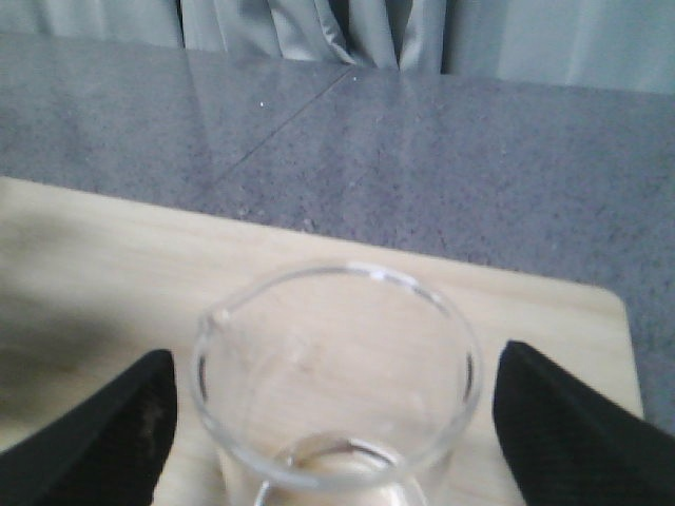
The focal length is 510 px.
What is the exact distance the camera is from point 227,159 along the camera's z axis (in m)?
0.340

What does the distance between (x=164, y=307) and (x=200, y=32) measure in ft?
1.500

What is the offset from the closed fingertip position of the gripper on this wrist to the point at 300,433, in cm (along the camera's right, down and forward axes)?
(-1.2, 2.2, 2.7)

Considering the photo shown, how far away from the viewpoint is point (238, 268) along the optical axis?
20.8cm

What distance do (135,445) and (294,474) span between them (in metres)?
0.030

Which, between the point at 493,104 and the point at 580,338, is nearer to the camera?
the point at 580,338

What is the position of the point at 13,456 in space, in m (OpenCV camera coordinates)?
(-0.046, 0.030, 0.073)

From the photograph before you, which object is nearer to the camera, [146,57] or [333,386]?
[333,386]

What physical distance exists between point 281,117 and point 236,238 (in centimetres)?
20.1

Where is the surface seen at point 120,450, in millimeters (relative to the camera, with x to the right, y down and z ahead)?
(-36, 34, 85)

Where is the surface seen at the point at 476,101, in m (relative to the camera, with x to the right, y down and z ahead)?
(0.112, -0.117, 0.431)

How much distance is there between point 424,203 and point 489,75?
0.284m

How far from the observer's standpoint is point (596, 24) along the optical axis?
437 mm

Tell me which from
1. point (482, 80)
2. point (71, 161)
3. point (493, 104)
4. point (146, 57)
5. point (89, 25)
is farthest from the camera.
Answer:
point (89, 25)

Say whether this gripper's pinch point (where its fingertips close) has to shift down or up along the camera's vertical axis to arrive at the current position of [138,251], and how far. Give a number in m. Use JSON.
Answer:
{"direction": "up", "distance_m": 0.028}

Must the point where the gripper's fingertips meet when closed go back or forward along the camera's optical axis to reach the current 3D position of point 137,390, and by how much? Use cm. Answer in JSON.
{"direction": "back", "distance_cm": 2.5}

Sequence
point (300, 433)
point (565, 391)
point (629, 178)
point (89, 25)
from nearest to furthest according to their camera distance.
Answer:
point (565, 391) → point (300, 433) → point (629, 178) → point (89, 25)

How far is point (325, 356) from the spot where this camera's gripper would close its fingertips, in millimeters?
51

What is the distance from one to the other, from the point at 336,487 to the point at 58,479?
3.9 cm

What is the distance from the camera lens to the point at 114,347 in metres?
0.172

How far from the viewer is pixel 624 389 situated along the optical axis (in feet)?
0.515

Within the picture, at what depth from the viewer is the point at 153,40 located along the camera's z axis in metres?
0.590

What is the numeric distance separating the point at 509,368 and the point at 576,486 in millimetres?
28

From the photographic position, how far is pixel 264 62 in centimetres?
52.7

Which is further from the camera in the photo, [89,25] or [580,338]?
[89,25]

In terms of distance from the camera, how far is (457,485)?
13.2 cm

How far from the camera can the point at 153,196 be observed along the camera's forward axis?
297 mm
